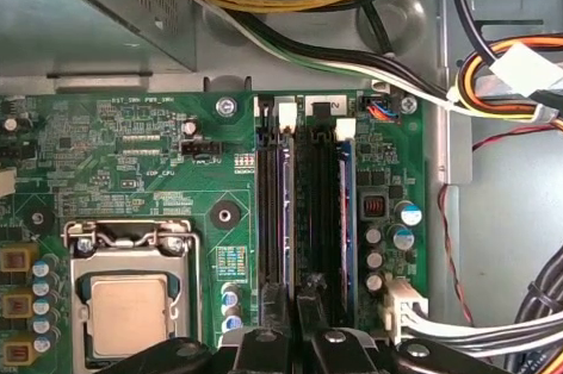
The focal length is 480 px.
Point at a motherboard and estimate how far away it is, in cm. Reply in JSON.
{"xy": [68, 232], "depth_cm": 18.5}
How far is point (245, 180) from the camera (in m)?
0.188
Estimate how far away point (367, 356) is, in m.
0.094
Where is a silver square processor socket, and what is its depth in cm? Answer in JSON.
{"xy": [127, 322], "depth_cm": 18.3}
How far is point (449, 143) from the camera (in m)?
0.194
